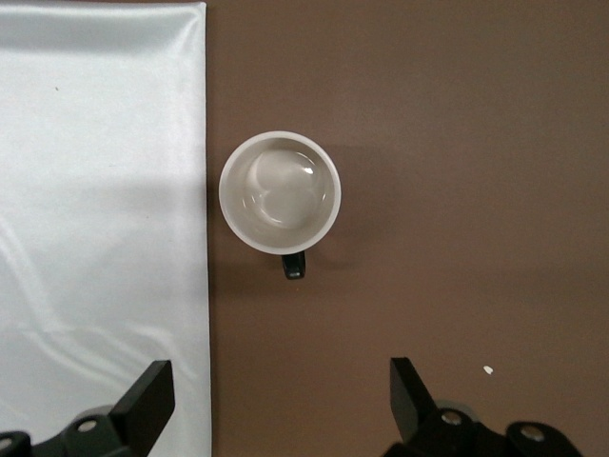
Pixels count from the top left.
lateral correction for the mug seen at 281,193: 13 mm to the left
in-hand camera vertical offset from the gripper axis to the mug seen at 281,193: 72 mm up
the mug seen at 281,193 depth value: 369 mm
